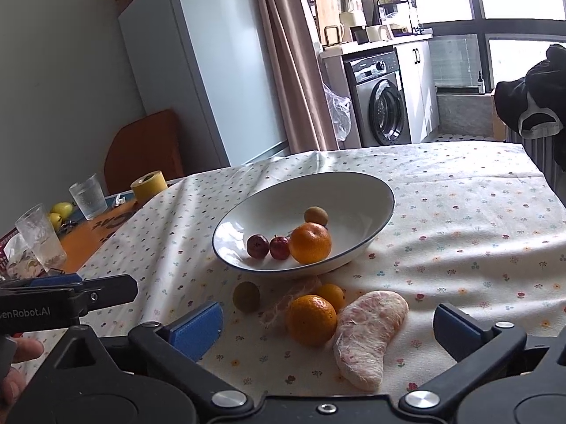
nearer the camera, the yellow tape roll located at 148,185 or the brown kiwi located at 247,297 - The brown kiwi.
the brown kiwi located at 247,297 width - 2.6 cm.
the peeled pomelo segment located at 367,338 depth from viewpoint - 23.1 cm.
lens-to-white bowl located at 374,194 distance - 38.4 cm.
